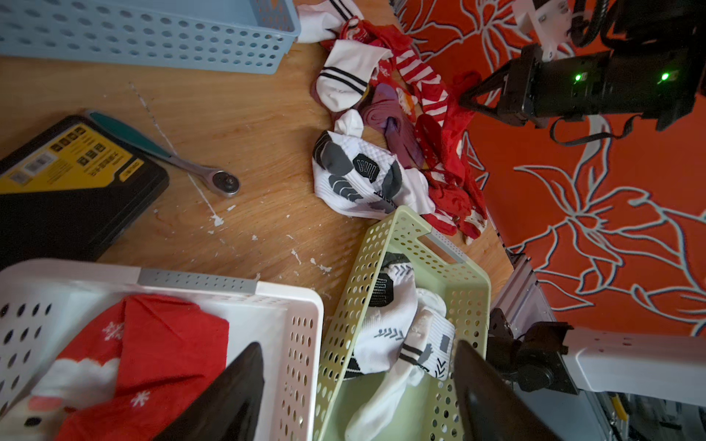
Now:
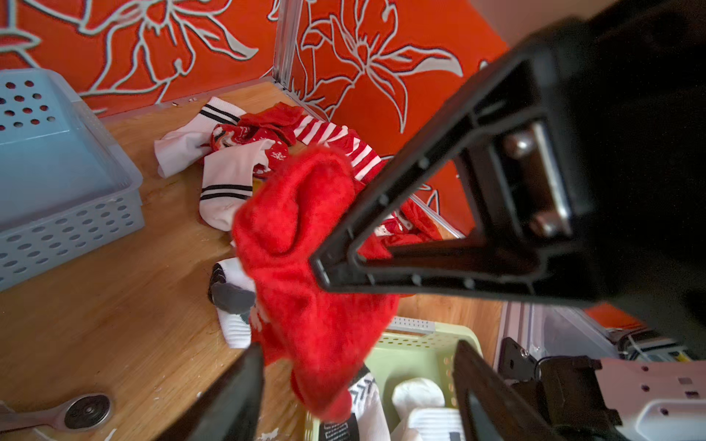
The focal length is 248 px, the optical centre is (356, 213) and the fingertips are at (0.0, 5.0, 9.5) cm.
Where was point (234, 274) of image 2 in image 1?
[337, 144]
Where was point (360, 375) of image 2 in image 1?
[403, 261]
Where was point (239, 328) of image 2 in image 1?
[326, 186]
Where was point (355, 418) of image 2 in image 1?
[392, 284]
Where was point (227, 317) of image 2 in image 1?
[321, 173]
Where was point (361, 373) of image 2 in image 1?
[404, 260]
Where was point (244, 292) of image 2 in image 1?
[346, 158]
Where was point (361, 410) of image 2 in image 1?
[398, 281]
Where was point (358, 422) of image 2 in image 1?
[394, 287]
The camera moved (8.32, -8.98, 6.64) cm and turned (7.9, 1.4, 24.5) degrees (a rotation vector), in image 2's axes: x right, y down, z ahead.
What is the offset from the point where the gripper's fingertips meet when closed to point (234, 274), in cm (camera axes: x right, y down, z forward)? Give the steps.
In image 1: (337, 144)
Lens distortion: small, but non-square pixels can throw off triangulation
Depth ≈ 28.8 cm
Right of the camera ≈ -14.3 cm
Down from the camera ≈ 6.7 cm
From the fingertips = (right, down, depth) − fingertips = (-14.3, 6.7, 28.8) − (0.0, 5.0, 9.5) = (-14.3, 1.7, 19.3) cm
Would closing now pinch that exact spot? no
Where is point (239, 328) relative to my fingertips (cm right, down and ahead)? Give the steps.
In image 1: (326, 186)
Lens distortion: small, but non-square pixels can throw off triangulation
Depth ≈ 28.5 cm
Right of the camera ≈ -13.6 cm
Down from the camera ≈ 12.5 cm
From the fingertips = (right, down, depth) − fingertips = (-13.6, 12.5, 28.5) − (0.0, 5.0, 9.5) = (-13.6, 7.5, 19.0) cm
Would closing now pinch that exact spot? no
